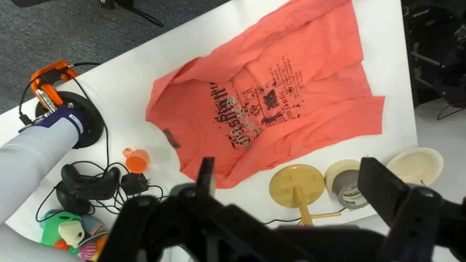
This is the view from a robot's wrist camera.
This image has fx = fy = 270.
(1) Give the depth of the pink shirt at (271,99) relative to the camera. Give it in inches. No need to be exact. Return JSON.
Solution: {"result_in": 26}
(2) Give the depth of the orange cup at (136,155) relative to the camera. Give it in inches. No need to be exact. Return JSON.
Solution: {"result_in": 28}
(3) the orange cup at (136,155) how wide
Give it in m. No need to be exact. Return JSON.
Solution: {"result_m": 0.06}
